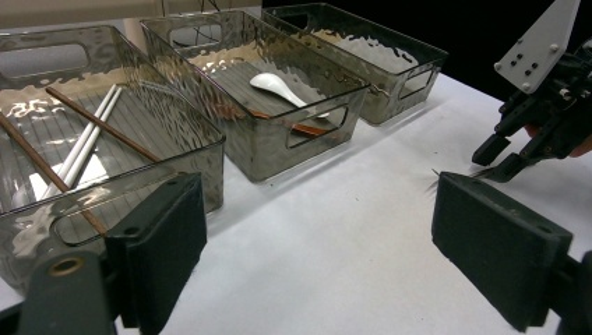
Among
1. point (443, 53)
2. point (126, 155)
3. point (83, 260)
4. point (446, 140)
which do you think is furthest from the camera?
point (443, 53)

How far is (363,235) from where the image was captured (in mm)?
274

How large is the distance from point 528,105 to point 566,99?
0.04m

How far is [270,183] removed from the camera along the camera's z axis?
305mm

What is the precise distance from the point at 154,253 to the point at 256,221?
0.671ft

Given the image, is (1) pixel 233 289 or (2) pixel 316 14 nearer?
(1) pixel 233 289

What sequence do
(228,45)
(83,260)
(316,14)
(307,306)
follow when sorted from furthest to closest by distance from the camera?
(316,14)
(228,45)
(307,306)
(83,260)

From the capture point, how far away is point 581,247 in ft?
0.99

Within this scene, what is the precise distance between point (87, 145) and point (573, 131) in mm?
457

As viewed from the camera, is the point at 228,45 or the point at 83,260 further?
the point at 228,45

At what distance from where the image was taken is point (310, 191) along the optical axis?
11.99 inches

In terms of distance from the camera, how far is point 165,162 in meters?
0.20

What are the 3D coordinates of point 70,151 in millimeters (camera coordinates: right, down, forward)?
(-221, -16, 295)

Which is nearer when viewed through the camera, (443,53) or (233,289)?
(233,289)

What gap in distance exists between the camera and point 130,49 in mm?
330

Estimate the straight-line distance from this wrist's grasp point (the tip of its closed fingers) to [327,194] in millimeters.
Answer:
193

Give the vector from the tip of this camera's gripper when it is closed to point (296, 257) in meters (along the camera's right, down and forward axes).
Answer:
(-0.009, 0.066, 0.134)

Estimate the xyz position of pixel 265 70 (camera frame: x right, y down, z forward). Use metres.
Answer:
(-0.047, -0.152, 0.474)

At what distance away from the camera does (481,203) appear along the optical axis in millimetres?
73

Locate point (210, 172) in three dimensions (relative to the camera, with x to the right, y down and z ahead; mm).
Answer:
(-66, 4, 235)

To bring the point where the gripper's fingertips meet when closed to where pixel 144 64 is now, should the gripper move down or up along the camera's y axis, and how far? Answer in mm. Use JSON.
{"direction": "up", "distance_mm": 115}

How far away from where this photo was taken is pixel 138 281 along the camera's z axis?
0.06m

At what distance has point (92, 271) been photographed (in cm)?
5.8

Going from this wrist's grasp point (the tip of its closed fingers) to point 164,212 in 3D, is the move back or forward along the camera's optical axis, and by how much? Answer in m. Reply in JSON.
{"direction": "back", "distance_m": 0.041}

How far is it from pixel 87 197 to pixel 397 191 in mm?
273

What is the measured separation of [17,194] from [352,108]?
31.7cm
